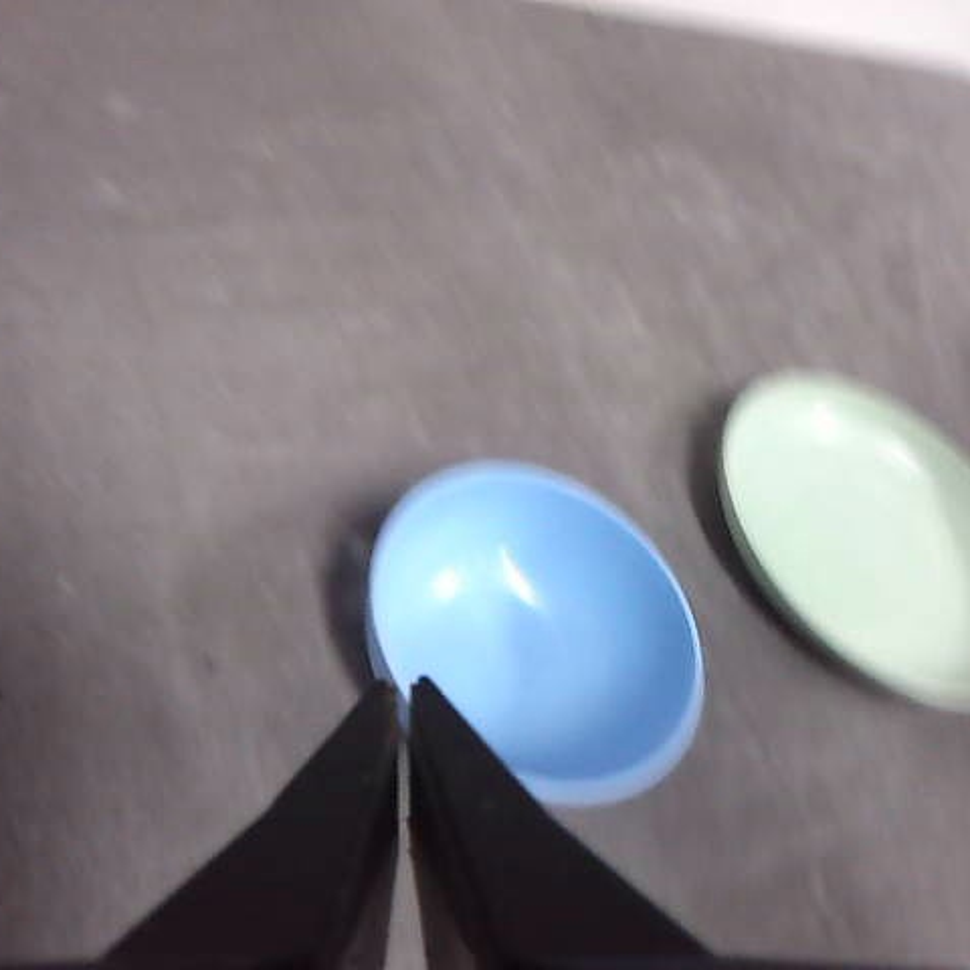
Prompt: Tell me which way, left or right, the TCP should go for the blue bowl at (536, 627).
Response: right

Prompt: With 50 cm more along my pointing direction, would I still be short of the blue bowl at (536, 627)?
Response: nope

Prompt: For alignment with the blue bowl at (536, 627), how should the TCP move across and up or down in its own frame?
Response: right 5.6 cm, down 12.6 cm

